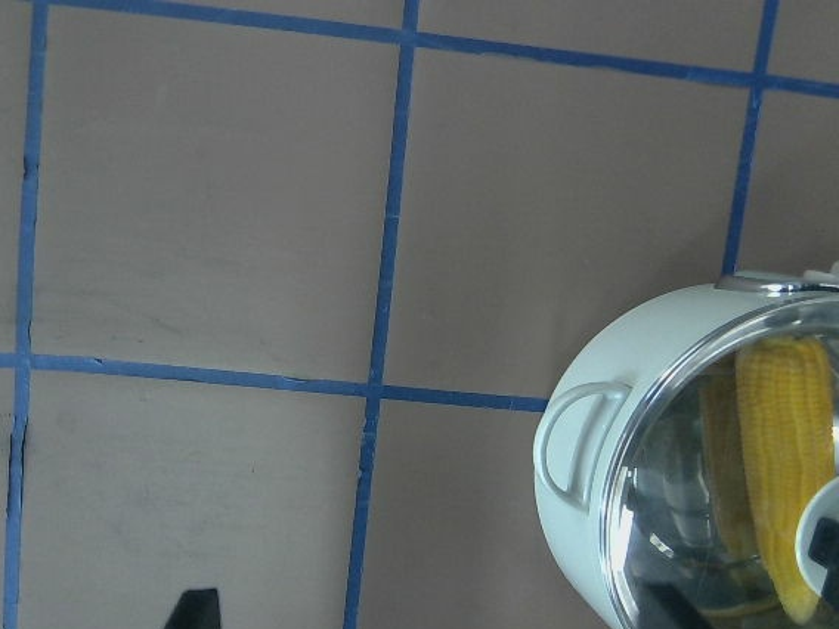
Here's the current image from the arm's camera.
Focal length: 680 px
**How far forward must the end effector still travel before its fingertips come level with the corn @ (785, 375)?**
approximately 242 mm

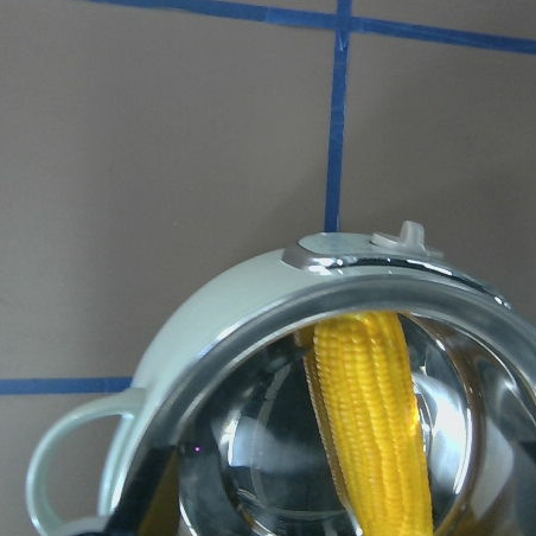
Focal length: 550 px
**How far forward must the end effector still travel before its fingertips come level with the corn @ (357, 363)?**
approximately 126 mm

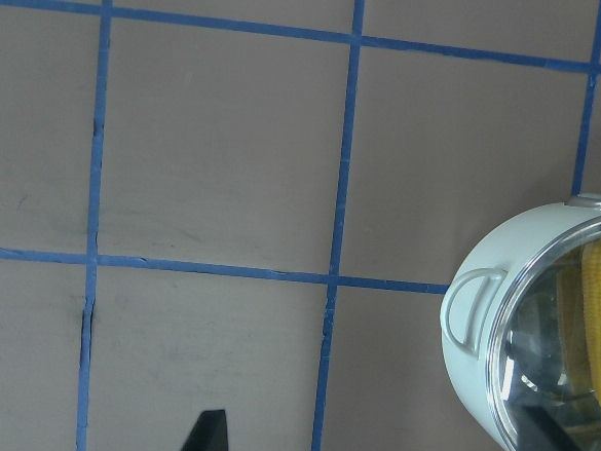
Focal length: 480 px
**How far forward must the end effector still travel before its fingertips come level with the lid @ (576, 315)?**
approximately 299 mm

